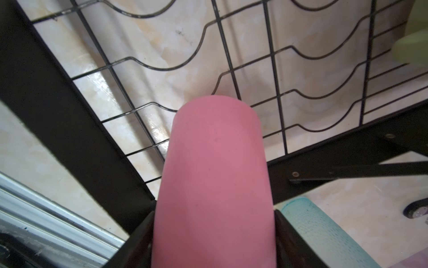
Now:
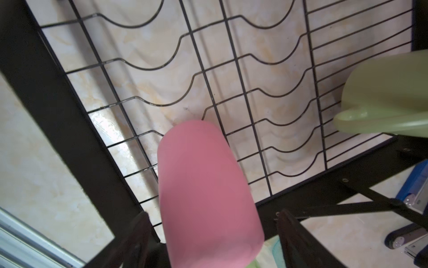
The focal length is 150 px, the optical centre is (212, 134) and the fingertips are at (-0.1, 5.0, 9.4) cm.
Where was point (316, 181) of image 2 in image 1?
[345, 139]
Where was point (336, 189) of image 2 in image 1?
[374, 147]
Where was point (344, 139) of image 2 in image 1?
[391, 86]
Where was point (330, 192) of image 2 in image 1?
[366, 150]
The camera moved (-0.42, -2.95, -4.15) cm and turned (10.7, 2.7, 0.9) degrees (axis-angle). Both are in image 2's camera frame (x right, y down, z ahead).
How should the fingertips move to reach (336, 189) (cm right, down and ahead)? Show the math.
Match in image 1: (374, 147)
Lens distortion: small
Without the rotation = (374, 147) rotated by (-10.7, -2.7, -0.9) degrees = (365, 172)
Shift in x = 365 - 336 = 29 px
Pixels from centre = 365 - 212 = 153 px
Depth = (focal length * move right - pixels from centre * move ahead) / shift = (150 * (-0.42) - 153 * (-4.15)) / 29 = (-63 - (-634.95)) / 29 = 571.95 / 29 = 19.7 cm
Right of the camera ~ 16.3 cm
Down from the camera ~ 6.8 cm
From the fingertips = (right, down, depth) - fingertips = (16.3, 6.8, 19.7) - (-0.1, 5.0, 9.4) = (16.4, 1.8, 10.3) cm
If I closed now, would that point be between the fingertips? no
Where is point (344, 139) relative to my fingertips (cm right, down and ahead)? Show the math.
Match in image 1: (391, 86)
Lens distortion: small
Without the rotation = (391, 86) rotated by (-10.7, -2.7, -0.9) degrees = (368, 115)
Shift in x = 368 - 344 = 24 px
Pixels from centre = 368 - 212 = 156 px
Depth = (focal length * move right - pixels from centre * move ahead) / shift = (150 * (-0.42) - 156 * (-4.15)) / 24 = (-63 - (-647.4)) / 24 = 584.4 / 24 = 24.3 cm
Right of the camera = (x - centre x) * depth / focal length = (344 - 212) * 24.3 / 150 = 21.4 cm
Down from the camera = (y - centre y) * depth / focal length = (139 - 134) * 24.3 / 150 = 0.8 cm
From the fingertips = (right, down, depth) - fingertips = (21.4, 0.8, 24.3) - (-0.1, 5.0, 9.4) = (21.5, -4.2, 14.9) cm
If I closed now, would that point be between the fingertips? no
